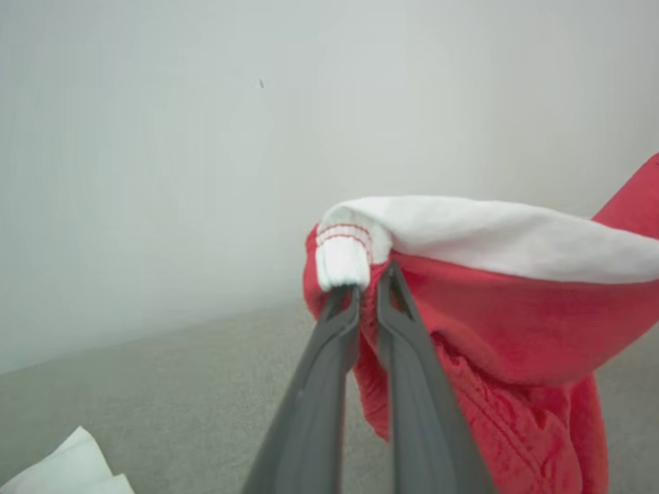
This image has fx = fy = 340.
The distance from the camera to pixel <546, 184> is 0.665 m.
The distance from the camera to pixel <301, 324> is 0.359 m.
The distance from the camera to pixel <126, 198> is 0.436 m.
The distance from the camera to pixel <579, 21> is 0.545 m.
